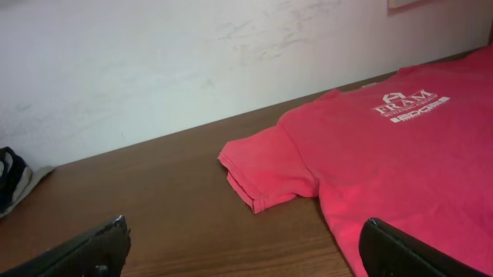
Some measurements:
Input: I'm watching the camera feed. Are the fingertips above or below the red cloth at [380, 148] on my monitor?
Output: below
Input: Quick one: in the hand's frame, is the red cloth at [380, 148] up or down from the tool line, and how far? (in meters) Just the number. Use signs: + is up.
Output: -0.097
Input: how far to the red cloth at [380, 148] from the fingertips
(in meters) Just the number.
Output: 0.340
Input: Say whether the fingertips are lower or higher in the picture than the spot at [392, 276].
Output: higher
